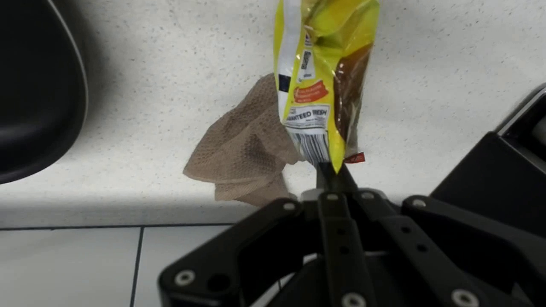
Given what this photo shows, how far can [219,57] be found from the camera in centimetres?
31.0

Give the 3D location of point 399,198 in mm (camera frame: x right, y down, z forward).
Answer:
(220, 85, 552)

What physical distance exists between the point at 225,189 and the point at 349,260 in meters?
0.34

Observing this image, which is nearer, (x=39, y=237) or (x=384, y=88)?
(x=384, y=88)

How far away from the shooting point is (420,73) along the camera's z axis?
36.7 centimetres

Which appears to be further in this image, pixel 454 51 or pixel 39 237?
pixel 39 237

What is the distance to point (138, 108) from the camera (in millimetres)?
335

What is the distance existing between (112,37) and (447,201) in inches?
21.36

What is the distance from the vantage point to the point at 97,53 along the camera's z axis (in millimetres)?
286

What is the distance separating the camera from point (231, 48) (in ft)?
1.00

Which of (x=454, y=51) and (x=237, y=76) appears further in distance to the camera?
(x=454, y=51)

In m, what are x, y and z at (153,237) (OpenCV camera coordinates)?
(-0.186, 0.133, 0.474)

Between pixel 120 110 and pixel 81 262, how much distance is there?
239mm

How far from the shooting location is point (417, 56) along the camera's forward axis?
1.147 ft

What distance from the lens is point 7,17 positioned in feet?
0.80

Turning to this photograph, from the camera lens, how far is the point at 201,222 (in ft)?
1.66

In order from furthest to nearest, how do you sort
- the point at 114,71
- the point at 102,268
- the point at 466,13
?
the point at 102,268
the point at 466,13
the point at 114,71

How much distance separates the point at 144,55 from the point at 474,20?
33.9 cm

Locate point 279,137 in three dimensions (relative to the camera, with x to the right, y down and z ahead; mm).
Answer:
(3, -11, 290)

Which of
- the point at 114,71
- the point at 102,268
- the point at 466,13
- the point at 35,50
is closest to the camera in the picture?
the point at 35,50

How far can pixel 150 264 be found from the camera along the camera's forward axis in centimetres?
44.4

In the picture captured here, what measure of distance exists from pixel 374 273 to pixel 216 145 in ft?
0.99

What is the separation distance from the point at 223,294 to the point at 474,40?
0.39 meters
